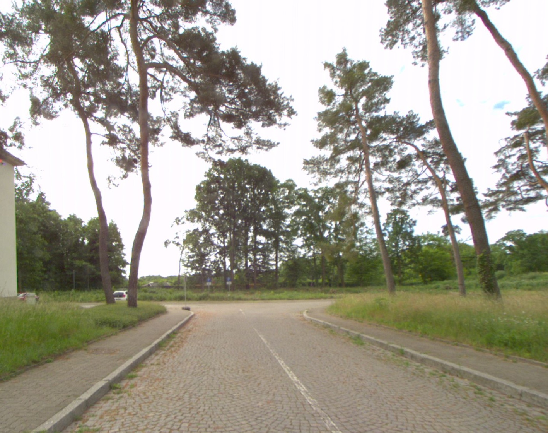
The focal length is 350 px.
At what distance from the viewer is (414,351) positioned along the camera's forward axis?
28.5ft

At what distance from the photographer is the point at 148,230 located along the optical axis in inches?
702

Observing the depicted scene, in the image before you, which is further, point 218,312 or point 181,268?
point 181,268

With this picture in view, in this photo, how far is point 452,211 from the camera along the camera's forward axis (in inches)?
1250

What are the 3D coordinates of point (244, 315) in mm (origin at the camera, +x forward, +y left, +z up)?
(20624, 1810, -5922)

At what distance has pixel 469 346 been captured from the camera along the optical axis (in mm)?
8595

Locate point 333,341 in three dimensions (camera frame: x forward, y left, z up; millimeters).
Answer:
(11118, -1884, -3984)

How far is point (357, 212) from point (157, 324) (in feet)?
74.9

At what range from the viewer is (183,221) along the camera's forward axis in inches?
2995

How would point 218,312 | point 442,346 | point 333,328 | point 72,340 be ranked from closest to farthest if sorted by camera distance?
1. point 72,340
2. point 442,346
3. point 333,328
4. point 218,312

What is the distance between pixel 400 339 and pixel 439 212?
26.5 meters

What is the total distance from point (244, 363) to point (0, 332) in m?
4.98

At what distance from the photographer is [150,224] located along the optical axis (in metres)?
17.9

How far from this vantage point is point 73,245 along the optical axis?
64241 mm

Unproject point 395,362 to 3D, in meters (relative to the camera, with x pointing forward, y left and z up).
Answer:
(8.25, -2.81, -3.42)

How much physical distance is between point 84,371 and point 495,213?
45621 millimetres

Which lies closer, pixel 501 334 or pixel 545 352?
pixel 545 352

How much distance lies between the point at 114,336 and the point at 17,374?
512cm

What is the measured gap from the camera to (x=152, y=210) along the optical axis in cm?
1793

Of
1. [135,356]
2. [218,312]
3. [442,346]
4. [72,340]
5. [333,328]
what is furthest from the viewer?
[218,312]

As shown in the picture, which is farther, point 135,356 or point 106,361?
point 135,356

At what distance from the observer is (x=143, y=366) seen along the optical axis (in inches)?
276

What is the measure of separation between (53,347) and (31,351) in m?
0.54
